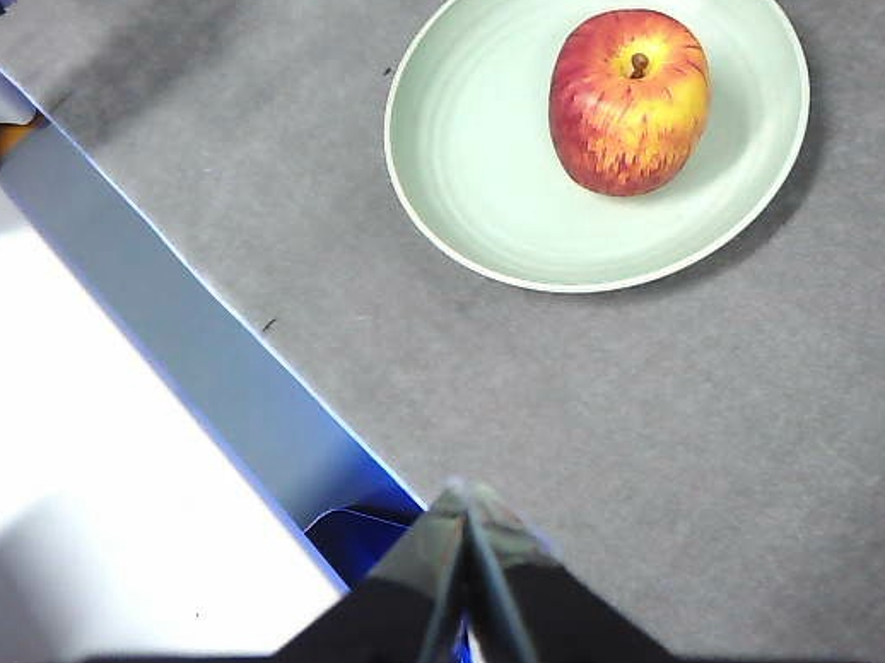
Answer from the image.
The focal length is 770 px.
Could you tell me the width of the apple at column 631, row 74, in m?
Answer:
The apple at column 631, row 74: about 0.068m.
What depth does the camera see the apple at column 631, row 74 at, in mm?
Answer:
About 326mm.
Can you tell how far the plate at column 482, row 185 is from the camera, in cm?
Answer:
Looks like 39.4cm.
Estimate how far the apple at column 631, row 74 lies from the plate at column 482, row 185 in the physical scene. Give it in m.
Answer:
Best guess: 0.097m.
